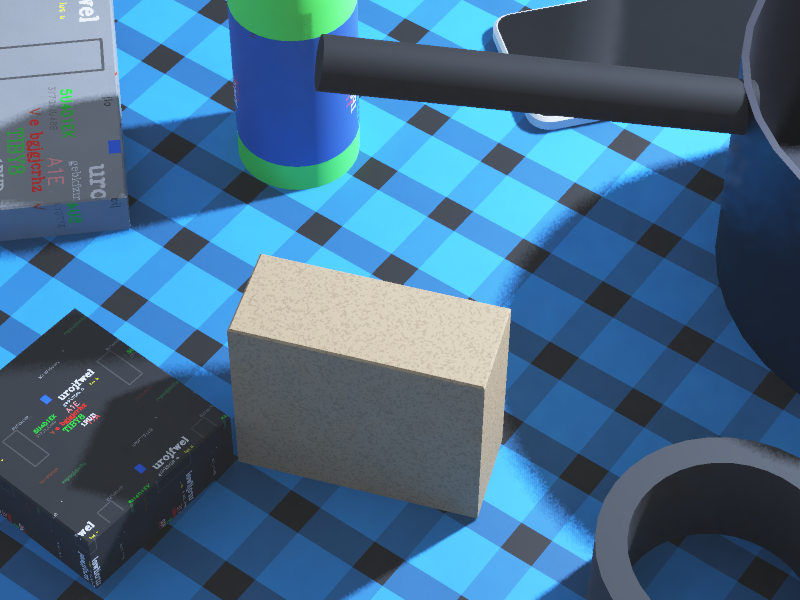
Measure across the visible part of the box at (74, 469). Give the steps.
Physical size ≈ 8.2 cm
Opposite edges: (26, 533), (155, 366)
Apparent size = √((155 − 26)² + (533 − 366)²) = 211 px
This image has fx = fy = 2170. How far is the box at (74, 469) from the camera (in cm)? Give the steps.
Depth = focal length × physical size ÷ apparent size = 2170 × 8.2 ÷ 211 = 84.3 cm
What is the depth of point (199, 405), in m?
0.85
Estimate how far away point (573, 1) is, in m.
1.04
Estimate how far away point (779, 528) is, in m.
0.83
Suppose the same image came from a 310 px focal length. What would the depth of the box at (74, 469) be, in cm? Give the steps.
Depth = focal length × physical size ÷ apparent size = 310 × 8.2 ÷ 211 = 12.0 cm
